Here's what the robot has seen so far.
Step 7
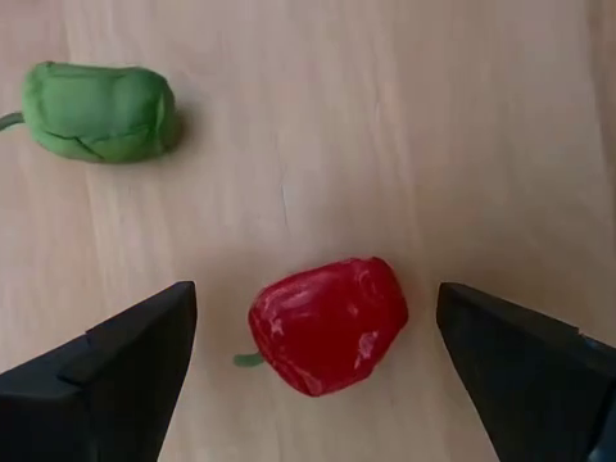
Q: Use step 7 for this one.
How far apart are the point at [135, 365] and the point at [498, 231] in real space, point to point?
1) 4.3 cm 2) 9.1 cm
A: 2
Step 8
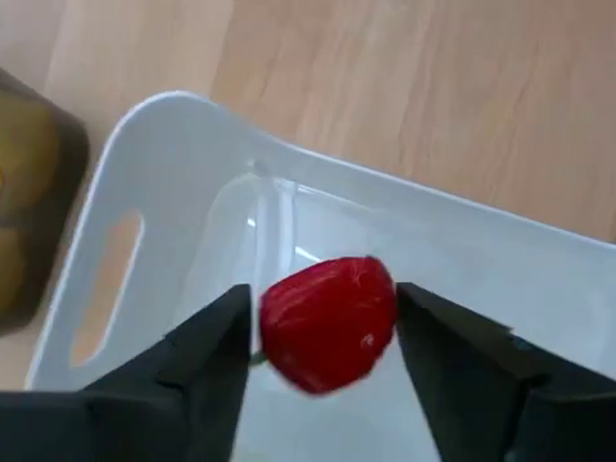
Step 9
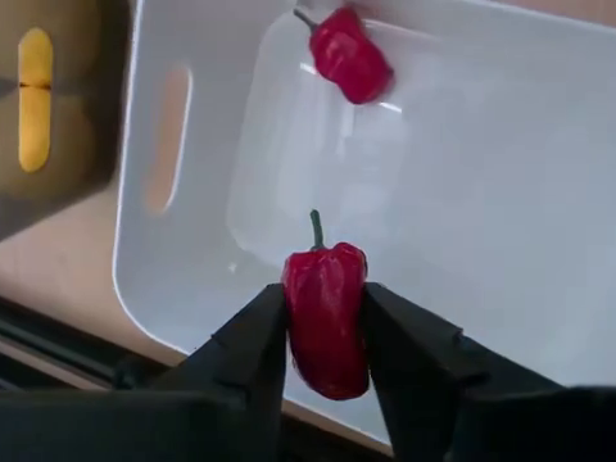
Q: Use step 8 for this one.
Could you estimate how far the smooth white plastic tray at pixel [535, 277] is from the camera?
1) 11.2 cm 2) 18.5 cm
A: 2
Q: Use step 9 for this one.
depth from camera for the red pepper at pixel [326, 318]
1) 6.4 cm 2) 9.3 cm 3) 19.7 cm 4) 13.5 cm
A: 2
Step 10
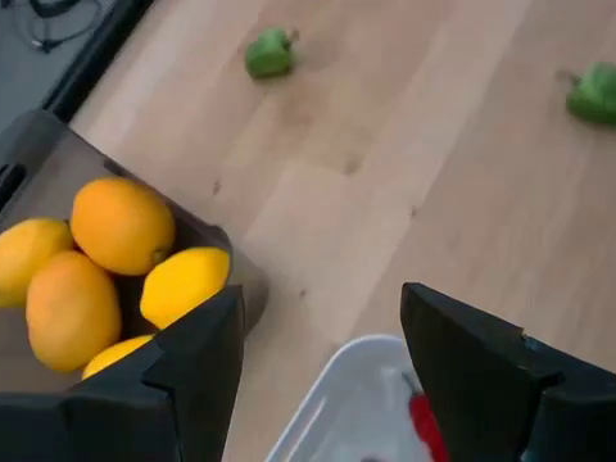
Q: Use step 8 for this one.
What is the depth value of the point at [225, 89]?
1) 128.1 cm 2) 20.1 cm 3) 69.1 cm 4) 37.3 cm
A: 2
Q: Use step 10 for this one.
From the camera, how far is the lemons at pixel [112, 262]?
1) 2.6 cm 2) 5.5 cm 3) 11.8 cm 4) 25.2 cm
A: 4
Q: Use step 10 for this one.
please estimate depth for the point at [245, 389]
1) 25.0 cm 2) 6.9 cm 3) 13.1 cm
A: 1
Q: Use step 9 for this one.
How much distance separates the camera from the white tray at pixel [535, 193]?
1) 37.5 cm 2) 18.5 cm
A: 2
